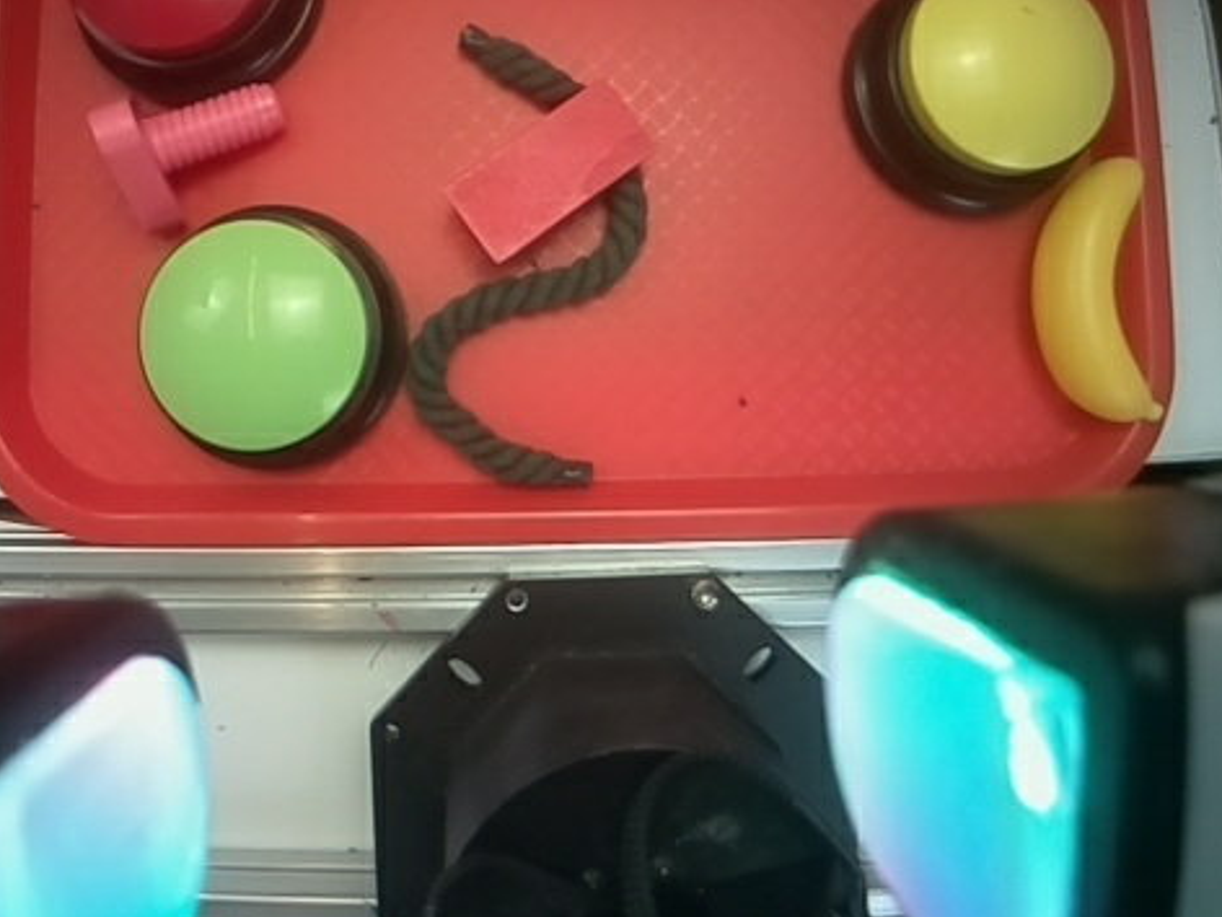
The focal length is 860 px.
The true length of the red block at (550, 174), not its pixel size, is seven centimetres.
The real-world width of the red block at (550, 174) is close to three centimetres.
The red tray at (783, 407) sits twenty-nine centimetres from the camera.
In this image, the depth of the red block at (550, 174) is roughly twenty-seven centimetres.
